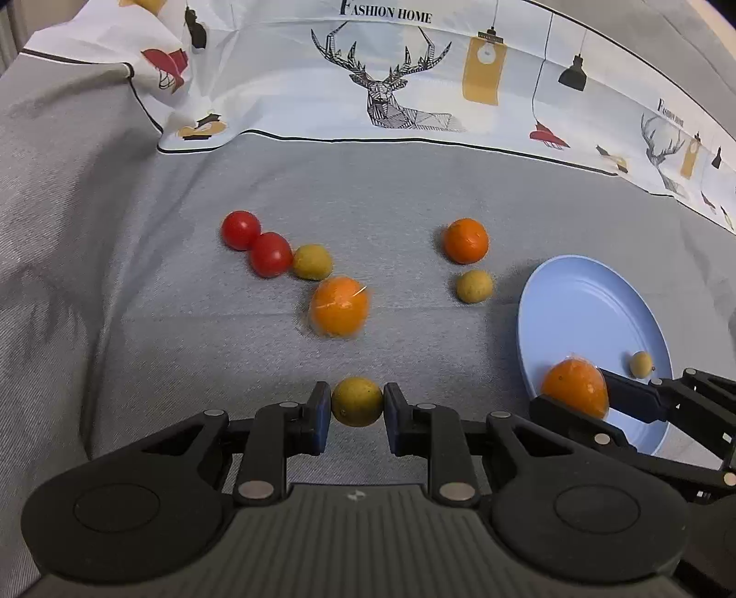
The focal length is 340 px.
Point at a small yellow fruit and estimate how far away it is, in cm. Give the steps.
Location: (356, 397)
Edges: (357, 377), (357, 426)
Span in the image = 426 - 377 = 49 px
Physical span ~ 2.2 cm
Depth = focal length * physical span / span in the image = 340 * 2.2 / 49 = 15.3 cm
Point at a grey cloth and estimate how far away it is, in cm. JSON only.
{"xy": [134, 324], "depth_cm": 21.8}
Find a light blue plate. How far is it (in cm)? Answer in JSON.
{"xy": [576, 308], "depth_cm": 27.8}
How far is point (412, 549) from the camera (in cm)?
4.6
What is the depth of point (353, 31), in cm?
34.9
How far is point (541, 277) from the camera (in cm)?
26.9
